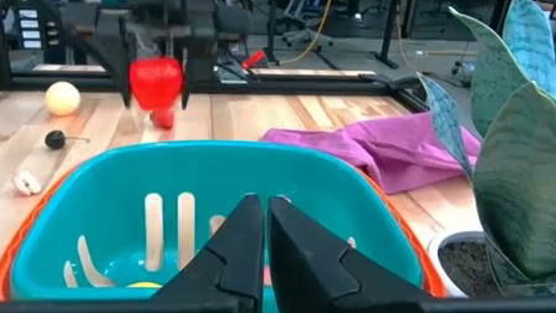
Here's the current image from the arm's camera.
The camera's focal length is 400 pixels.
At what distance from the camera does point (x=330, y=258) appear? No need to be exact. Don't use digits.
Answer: seven centimetres
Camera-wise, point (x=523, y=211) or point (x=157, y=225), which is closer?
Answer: point (x=523, y=211)
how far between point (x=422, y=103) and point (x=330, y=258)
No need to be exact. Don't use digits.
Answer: seventy-two centimetres
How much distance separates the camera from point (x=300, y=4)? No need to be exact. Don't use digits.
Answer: four hundred twenty-four centimetres
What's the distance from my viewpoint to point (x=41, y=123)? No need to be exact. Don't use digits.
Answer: fifty-six centimetres
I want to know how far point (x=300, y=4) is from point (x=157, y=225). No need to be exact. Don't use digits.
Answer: four hundred twenty-six centimetres
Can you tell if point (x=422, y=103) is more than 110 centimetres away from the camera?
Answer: no
